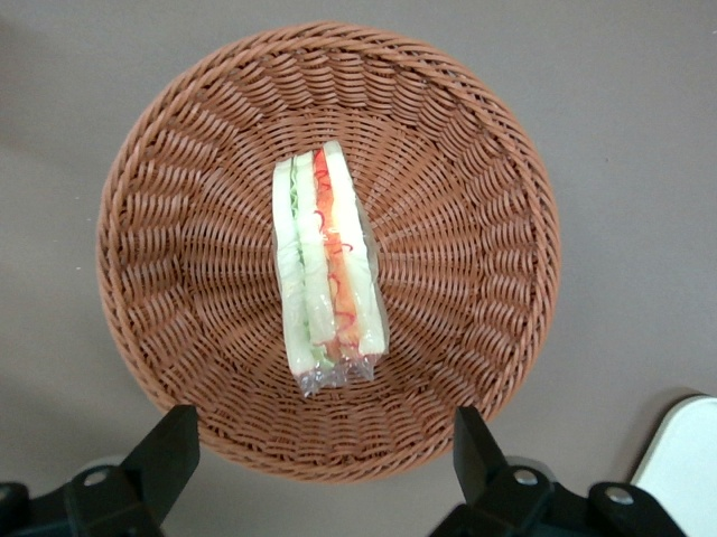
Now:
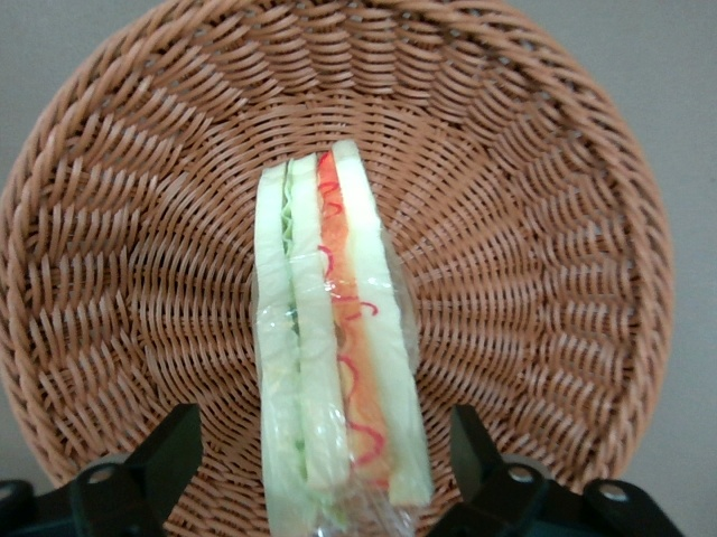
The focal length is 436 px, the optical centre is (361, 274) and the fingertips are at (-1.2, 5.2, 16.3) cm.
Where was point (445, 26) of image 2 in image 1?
[395, 63]
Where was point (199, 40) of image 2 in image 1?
[232, 78]
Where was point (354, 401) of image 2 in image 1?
[338, 299]
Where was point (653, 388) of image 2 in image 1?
[550, 305]
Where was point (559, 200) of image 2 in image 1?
[485, 178]
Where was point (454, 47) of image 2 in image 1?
[402, 75]
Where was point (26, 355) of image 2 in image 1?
[120, 294]
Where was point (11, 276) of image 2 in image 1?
[111, 241]
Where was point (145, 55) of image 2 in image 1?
[197, 90]
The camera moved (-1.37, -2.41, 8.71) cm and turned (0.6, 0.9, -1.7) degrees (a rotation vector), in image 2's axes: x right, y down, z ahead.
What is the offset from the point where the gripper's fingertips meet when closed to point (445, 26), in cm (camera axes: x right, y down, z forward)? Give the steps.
In image 1: (395, 63)
Lens distortion: small
With the camera's turn undone = (395, 63) rotated by (-0.6, -0.9, 1.7) degrees = (394, 70)
Parallax in x = 394 − 445 = -51 px
Pixels from centre = 394 − 361 = 33 px
Depth = (focal length × move right − pixels from centre × move ahead) / parallax = (436 × (-1.37) − 33 × 8.71) / (-51) = (-597.32 − 287.43) / (-51) = -884.75 / (-51) = 17.3 cm
Right of the camera ≈ 3.4 cm
Down from the camera ≈ -10.0 cm
From the fingertips = (right, down, depth) − fingertips = (3.4, -10.0, 17.3) − (-1.2, 5.2, 16.3) = (4.6, -15.2, 1.0) cm
Would closing now pinch that exact spot? no
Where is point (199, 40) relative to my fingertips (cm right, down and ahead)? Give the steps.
In image 1: (232, 78)
Lens distortion: small
With the camera's turn undone = (232, 78) rotated by (-0.6, -0.9, 1.7) degrees = (231, 79)
Parallax in y = 79 − 40 = 39 px
Pixels from centre = 79 − 274 = -195 px
Depth = (focal length × move down − pixels from centre × move ahead) / parallax = (436 × (-2.41) − (-195) × 8.71) / 39 = (-1050.76 − (-1698.45)) / 39 = 647.69 / 39 = 16.6 cm
Right of the camera = (x − centre x) × depth / focal length = (199 − 361) × 16.6 / 436 = -6.2 cm
Down from the camera = (y − centre y) × depth / focal length = (40 − 274) × 16.6 / 436 = -8.9 cm
From the fingertips = (right, down, depth) − fingertips = (-6.2, -8.9, 16.6) − (-1.2, 5.2, 16.3) = (-5.0, -14.1, 0.3) cm
Would closing now pinch that exact spot? no
